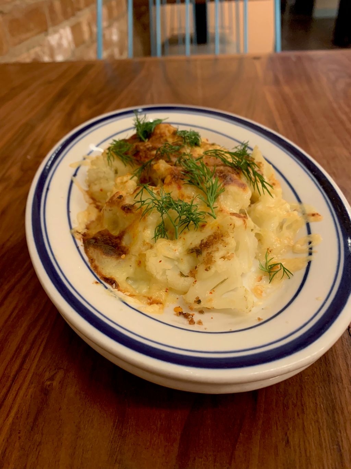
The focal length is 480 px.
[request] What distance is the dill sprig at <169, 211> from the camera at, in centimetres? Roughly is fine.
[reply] Its depth is about 29cm.
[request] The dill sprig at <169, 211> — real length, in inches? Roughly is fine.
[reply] 2in or so.
